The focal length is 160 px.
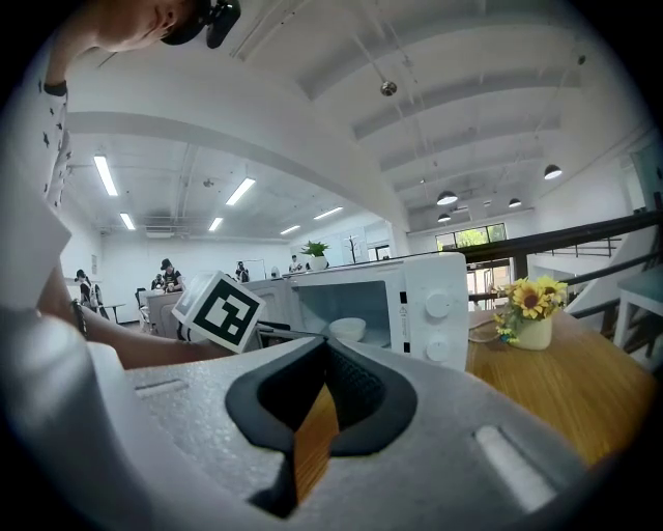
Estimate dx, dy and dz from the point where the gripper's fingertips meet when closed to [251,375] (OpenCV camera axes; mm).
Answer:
(-28, -4, -51)

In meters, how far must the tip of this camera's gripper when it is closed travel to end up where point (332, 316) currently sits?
0.54

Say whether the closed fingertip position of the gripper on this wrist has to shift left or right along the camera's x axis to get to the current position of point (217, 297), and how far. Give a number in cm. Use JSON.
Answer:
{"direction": "left", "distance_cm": 10.2}

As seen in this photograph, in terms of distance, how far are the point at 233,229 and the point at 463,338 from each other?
6254 mm

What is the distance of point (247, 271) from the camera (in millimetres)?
5049

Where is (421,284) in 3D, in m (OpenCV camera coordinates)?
(0.146, 0.033, 0.228)

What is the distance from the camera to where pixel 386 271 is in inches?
11.46

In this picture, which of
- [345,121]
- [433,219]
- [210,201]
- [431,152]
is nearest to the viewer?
[345,121]

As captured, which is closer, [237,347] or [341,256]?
[237,347]

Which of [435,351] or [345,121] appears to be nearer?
[435,351]

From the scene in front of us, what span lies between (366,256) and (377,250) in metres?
0.47

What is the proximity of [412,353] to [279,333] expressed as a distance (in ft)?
0.76

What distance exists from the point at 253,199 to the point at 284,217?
1438 millimetres

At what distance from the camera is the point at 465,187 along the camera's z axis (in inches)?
155.47

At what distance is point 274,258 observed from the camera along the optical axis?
5.59 meters

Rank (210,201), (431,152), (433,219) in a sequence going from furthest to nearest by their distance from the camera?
(433,219), (210,201), (431,152)

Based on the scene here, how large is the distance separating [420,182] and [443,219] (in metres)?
1.73

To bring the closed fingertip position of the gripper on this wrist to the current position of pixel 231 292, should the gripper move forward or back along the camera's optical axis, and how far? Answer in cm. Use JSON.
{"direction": "forward", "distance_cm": 3.7}

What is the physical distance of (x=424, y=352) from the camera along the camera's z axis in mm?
225

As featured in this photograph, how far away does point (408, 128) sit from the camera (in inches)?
96.88

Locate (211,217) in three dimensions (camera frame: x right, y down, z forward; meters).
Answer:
(-3.917, -1.543, 4.370)

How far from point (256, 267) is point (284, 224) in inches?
72.66

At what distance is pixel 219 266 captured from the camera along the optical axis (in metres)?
4.83

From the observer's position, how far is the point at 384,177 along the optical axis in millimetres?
3926

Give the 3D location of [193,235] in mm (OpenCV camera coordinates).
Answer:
(-4704, -957, 4343)

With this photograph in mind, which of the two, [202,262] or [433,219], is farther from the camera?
[433,219]

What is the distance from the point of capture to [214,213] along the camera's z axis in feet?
13.89
